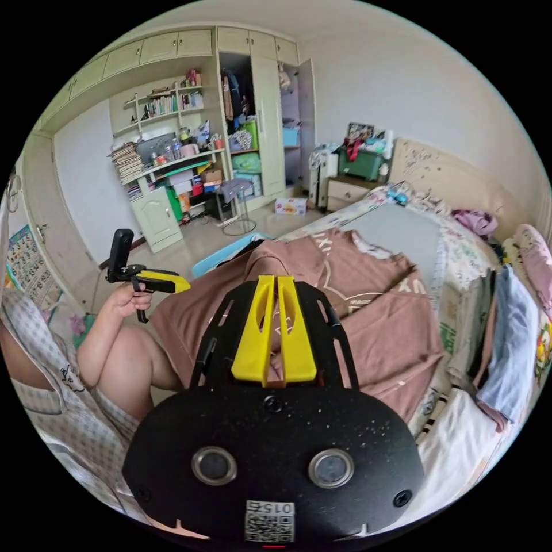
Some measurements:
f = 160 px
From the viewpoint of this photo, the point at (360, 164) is 1.6 m away.
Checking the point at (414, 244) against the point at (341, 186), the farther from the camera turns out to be the point at (341, 186).
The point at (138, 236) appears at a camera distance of 2.2 m.
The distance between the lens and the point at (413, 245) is 0.7 m.
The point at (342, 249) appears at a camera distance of 0.6 m.
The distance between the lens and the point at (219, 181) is 2.0 m.
